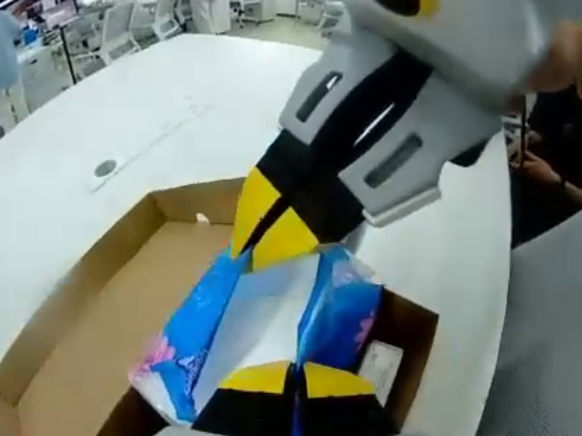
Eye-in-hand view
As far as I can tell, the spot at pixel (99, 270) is 25.6 cm from the camera.
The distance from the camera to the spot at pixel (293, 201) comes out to 12.4 cm.
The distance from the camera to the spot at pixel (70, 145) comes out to 45.4 cm.
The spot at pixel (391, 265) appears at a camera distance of 31.0 cm.
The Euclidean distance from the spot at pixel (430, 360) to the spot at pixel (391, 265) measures 11.4 cm.
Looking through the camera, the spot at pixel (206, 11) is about 266.5 cm away.
